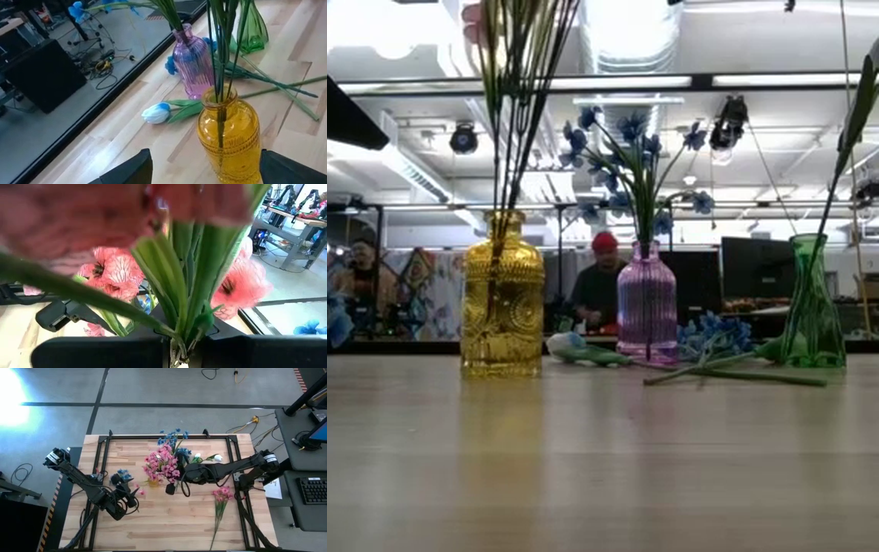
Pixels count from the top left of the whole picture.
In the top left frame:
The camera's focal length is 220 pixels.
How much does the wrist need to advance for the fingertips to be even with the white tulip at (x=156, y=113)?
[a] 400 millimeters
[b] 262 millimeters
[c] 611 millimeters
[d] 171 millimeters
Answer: b
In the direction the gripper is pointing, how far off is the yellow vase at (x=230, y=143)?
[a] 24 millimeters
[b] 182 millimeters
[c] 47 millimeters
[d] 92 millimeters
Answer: d
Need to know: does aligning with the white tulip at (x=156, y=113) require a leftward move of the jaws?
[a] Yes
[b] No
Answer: a
